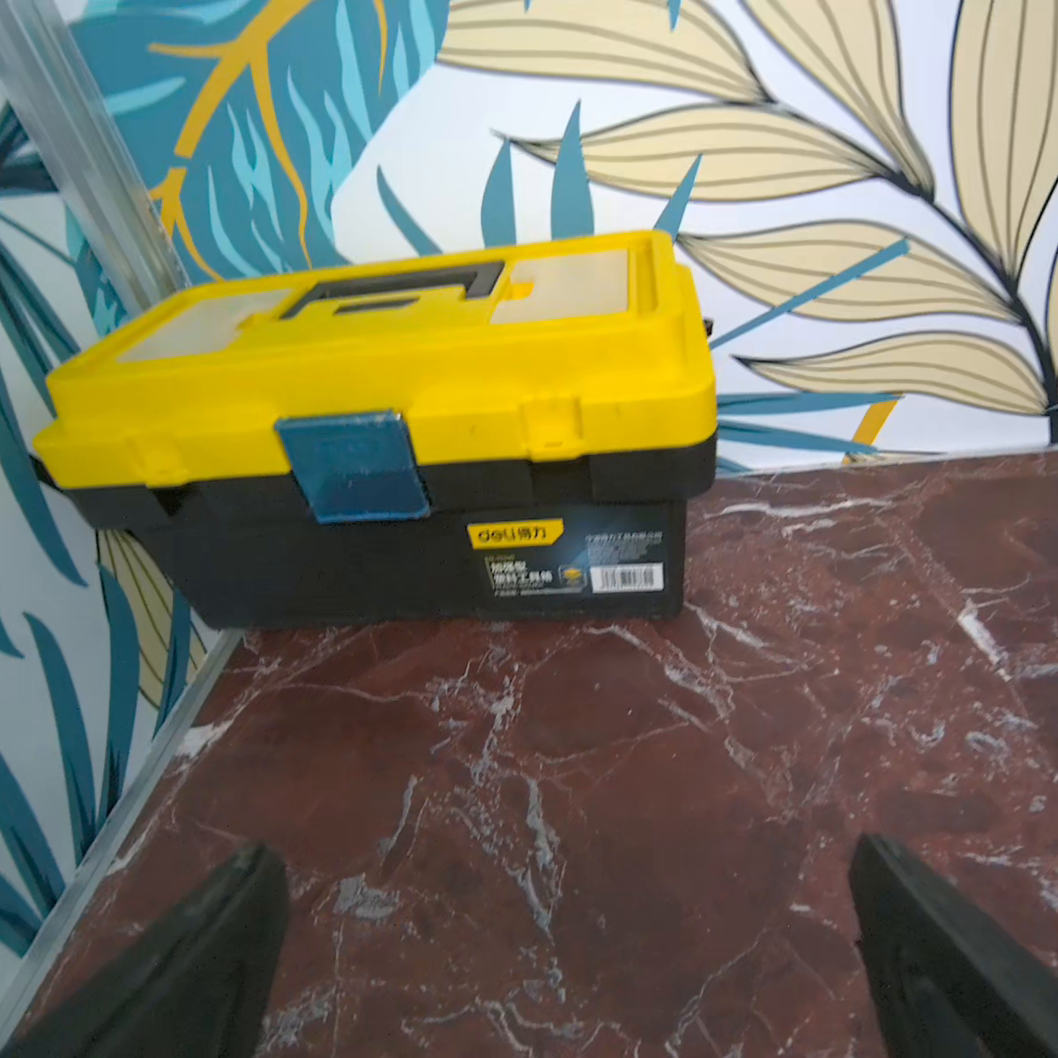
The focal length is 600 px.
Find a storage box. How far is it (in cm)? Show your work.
Position in the image: (418, 438)
Edge pixels: (36, 440), (715, 422)
Apparent size = sqrt((715 - 36)^2 + (440 - 422)^2) = 679 px
True size: about 34.5 cm
Distance from the camera = focal length * true size / apparent size = 600 * 34.5 / 679 = 30.5 cm
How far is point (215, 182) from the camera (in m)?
0.396
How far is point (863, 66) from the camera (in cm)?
34.8
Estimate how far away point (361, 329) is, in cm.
30.4
